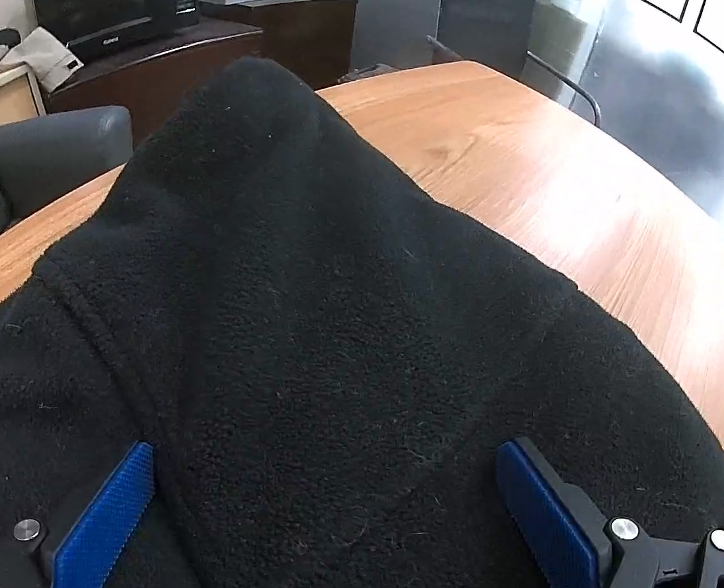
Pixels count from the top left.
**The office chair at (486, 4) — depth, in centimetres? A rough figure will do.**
approx. 101 cm

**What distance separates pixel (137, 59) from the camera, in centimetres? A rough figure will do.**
approx. 83 cm

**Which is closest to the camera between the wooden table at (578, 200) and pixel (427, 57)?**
the wooden table at (578, 200)

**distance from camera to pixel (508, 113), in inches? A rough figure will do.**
approx. 19 in

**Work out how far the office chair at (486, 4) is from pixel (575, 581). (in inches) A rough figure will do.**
approx. 56 in

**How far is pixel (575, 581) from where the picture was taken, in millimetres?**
approx. 62 mm

